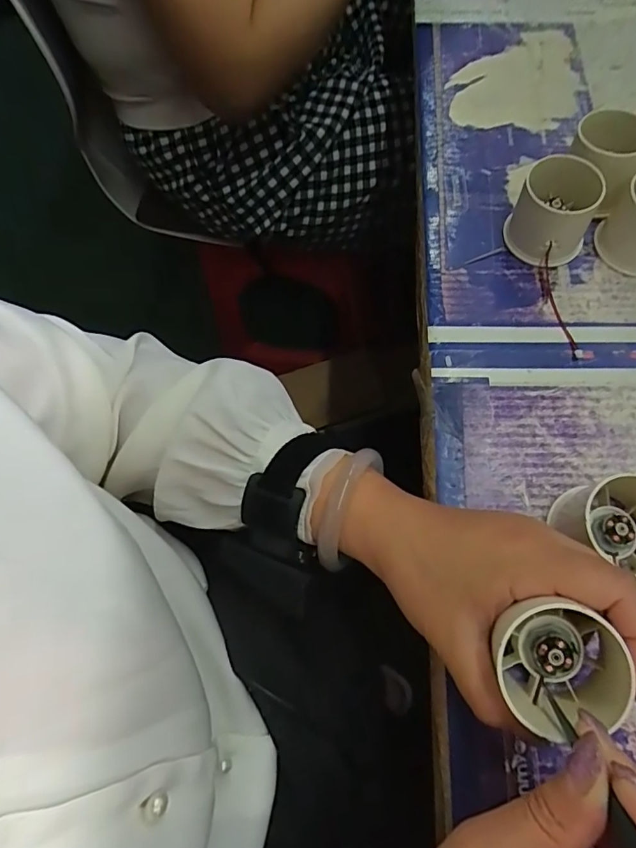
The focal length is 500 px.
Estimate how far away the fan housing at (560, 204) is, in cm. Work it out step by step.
Opposite edges: (580, 157), (530, 265)
Actual size ≈ 8.3 cm
Apparent size = √((580 − 530)² + (265 − 157)²) = 119 px
Depth = focal length × actual size ÷ apparent size = 500 × 8.3 ÷ 119 = 34.9 cm
